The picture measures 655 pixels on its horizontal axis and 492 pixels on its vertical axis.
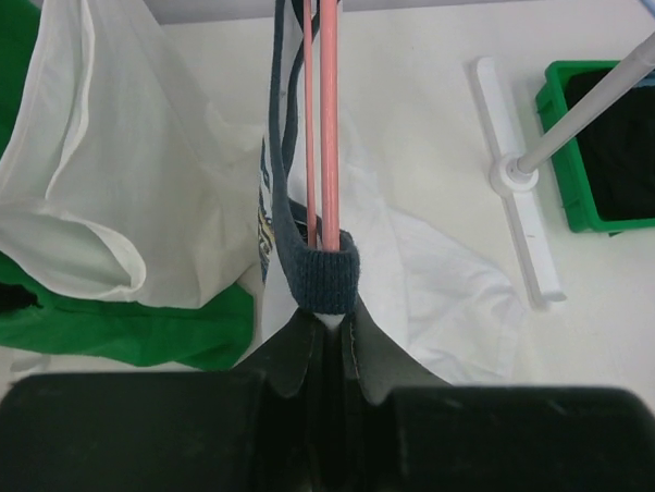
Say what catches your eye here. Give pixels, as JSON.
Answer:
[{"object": "pink wire hanger", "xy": [329, 111]}]

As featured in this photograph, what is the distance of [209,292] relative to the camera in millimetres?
473

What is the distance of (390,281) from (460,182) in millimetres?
175

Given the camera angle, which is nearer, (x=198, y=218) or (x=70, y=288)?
(x=70, y=288)

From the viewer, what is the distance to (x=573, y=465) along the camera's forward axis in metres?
0.029

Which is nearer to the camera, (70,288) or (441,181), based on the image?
(70,288)

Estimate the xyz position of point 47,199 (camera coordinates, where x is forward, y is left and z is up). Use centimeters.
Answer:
(23.3, 15.4, 2.5)

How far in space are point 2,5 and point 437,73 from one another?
51.8cm

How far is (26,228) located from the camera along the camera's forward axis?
0.226 meters

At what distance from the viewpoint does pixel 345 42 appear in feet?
2.050

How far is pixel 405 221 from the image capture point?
0.557m

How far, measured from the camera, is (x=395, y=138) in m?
0.590

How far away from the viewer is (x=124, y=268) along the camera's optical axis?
0.285 m

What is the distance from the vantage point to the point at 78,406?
0.106 ft

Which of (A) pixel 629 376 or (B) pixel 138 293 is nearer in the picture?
(B) pixel 138 293

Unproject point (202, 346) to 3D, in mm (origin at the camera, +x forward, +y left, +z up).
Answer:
(480, 140, -114)

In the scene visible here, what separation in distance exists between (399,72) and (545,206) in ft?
0.929

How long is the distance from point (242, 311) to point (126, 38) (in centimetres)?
29.6
